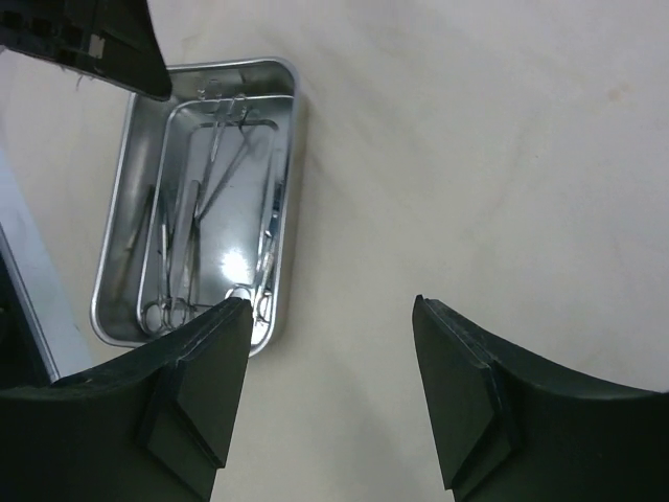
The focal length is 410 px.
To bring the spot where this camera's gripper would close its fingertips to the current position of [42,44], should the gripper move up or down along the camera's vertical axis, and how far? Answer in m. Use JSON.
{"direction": "up", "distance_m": 0.114}

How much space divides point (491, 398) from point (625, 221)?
0.871ft

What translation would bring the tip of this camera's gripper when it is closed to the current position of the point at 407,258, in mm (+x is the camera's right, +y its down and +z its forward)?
(59, -12, 161)

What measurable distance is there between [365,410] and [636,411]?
0.277 meters

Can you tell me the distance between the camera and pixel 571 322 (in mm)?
275

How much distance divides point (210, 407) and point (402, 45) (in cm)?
32.9

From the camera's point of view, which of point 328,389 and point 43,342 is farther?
point 43,342

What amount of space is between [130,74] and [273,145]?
0.139m

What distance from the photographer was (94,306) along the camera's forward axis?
32.1cm

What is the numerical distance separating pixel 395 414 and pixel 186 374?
0.239 meters

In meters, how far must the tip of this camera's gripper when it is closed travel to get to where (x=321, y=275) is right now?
0.177

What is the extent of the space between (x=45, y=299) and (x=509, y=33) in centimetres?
47.3

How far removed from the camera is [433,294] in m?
0.301

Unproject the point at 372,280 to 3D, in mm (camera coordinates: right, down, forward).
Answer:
(31, 24, 315)

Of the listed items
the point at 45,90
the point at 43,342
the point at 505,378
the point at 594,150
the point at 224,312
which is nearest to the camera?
the point at 505,378

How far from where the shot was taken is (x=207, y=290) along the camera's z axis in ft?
1.140

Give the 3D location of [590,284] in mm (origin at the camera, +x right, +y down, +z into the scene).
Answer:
(174, 24, 276)

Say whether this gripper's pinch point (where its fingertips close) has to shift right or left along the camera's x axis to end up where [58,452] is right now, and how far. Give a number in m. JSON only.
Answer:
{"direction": "left", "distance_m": 0.032}

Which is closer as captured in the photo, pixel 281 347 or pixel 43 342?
pixel 281 347

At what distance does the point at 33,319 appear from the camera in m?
0.387

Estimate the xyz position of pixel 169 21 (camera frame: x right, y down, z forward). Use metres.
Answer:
(-0.162, -0.228, 0.407)

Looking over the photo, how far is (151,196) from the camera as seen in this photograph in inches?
14.91

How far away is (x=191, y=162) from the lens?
37.4 cm

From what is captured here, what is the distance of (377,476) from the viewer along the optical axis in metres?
0.290

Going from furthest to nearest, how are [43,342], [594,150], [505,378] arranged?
[43,342]
[594,150]
[505,378]

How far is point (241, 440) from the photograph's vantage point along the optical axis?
31.9cm

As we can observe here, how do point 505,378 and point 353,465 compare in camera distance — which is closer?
point 505,378
